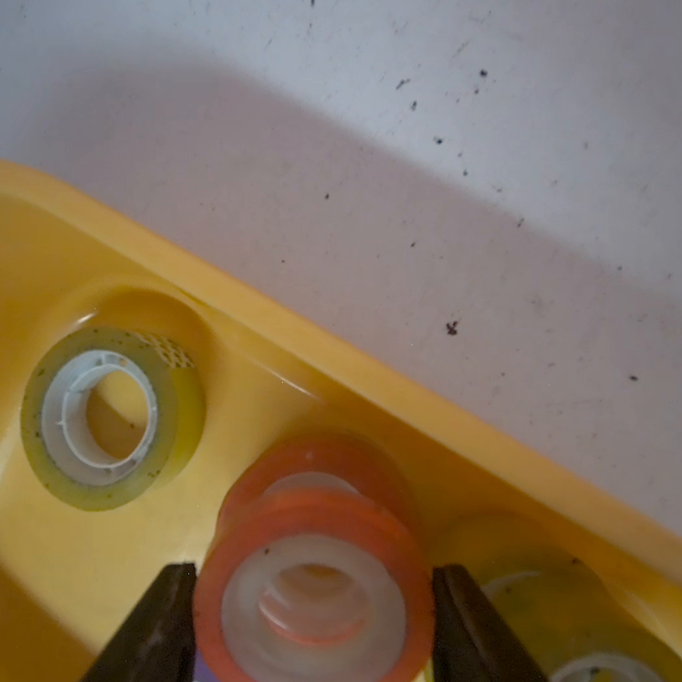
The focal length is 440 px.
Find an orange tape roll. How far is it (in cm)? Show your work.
Position in the image: (314, 563)
Endpoints: (199, 577), (430, 577)
Size in pixels = 430 - 199 = 231 px
True size ≈ 4.7 cm
Depth = focal length · true size / size in pixels = 440 · 4.7 / 231 = 9.0 cm
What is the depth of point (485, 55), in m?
0.130
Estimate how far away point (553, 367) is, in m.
0.125
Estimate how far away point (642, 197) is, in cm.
12.4
